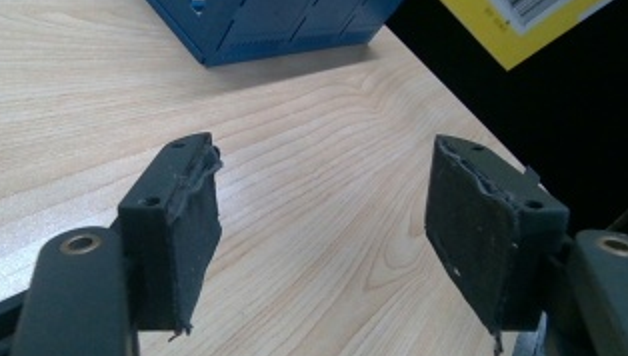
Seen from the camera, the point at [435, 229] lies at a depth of 0.115 meters.
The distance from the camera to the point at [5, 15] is 0.221 meters.
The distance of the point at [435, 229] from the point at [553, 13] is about 0.172 meters.
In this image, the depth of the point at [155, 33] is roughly 0.283 meters.
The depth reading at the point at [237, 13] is 0.264 meters.
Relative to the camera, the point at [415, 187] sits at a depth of 0.352 meters.
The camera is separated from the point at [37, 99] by 0.202 meters.
